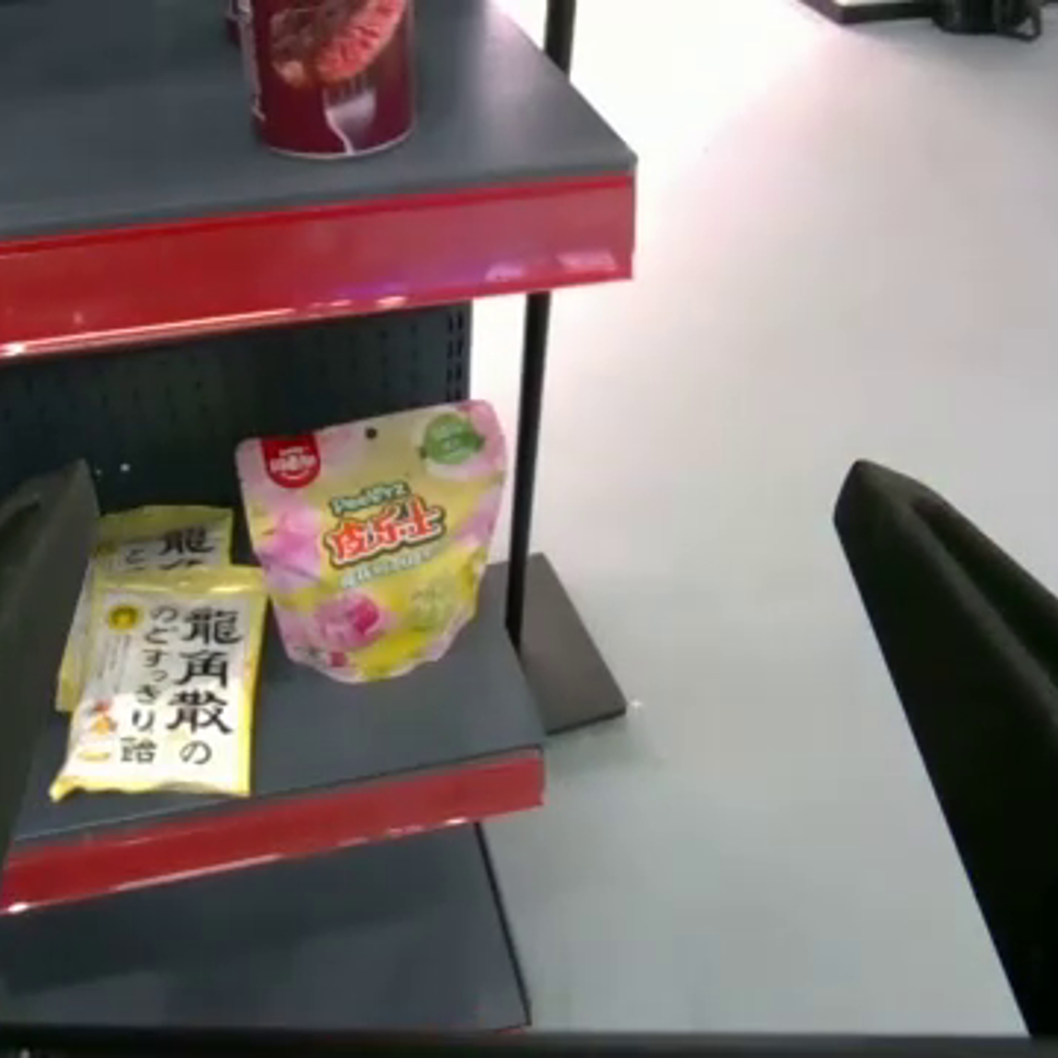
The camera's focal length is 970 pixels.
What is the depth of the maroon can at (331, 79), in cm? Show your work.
True size ≈ 6.1 cm
Opposite edges: (251, 79), (412, 79)
Size in the image = 412 - 251 = 161 px
Depth = focal length · true size / size in the image = 970 · 6.1 / 161 = 36.8 cm
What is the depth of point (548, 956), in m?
1.08
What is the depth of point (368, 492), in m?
0.62
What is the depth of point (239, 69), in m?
0.46
